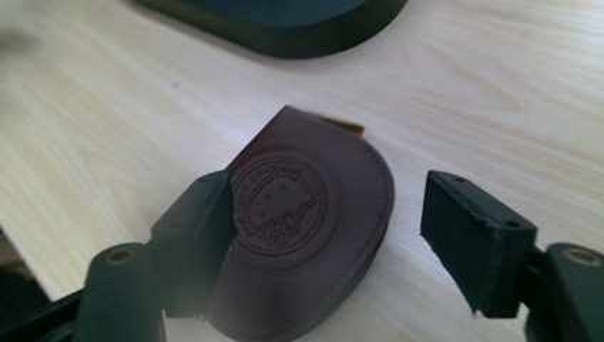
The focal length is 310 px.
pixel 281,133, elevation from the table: 1.0 in
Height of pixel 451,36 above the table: 0.0 in
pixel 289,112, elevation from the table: 0.9 in
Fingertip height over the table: 2.3 in
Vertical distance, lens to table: 6.4 in
